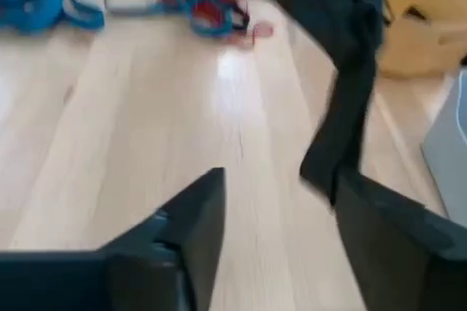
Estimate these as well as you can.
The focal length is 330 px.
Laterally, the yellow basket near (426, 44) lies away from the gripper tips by 19.3cm right.
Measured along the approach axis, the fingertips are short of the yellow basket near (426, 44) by 28.2cm.
